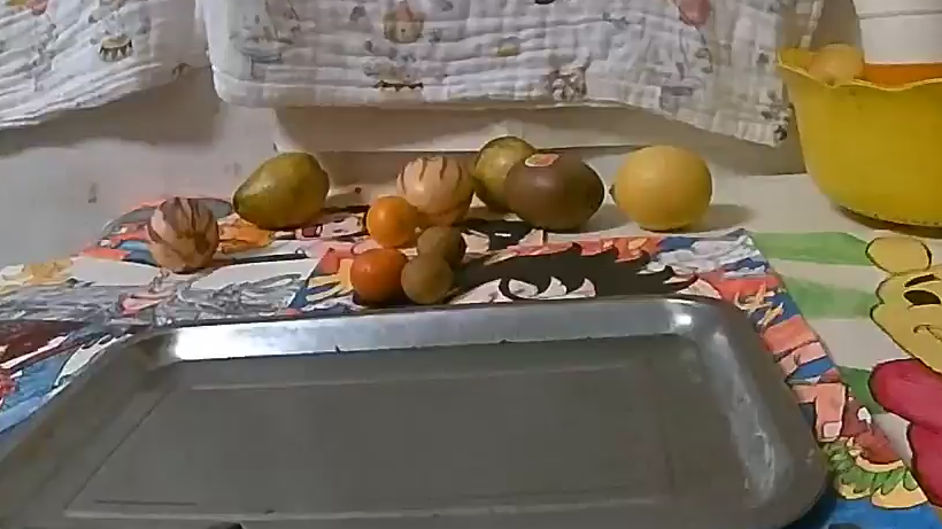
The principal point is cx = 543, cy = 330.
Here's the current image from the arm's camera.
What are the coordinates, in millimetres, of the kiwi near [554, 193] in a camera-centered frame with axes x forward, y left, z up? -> (546, -12, 84)
